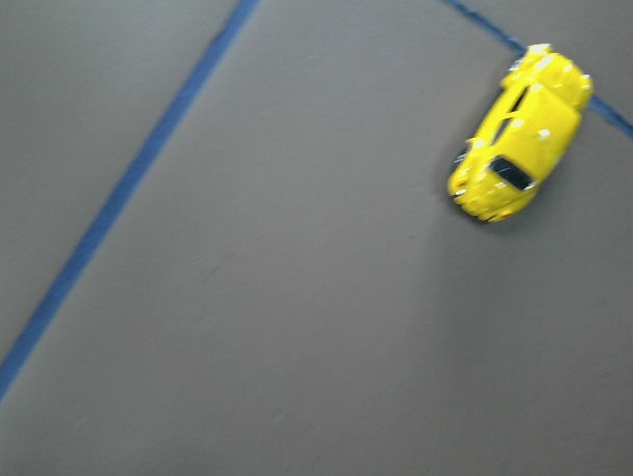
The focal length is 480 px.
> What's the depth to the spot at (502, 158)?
It's roughly 10.3 in from the lens.
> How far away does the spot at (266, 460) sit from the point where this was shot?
10.4 in or so.
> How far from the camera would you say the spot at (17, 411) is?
The camera is 9.6 in from the spot at (17, 411).
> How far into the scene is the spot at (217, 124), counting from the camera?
Close to 10.6 in.
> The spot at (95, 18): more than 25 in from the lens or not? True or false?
False
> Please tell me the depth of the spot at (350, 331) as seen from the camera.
Somewhere near 10.9 in.
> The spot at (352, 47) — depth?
Its depth is about 11.2 in.
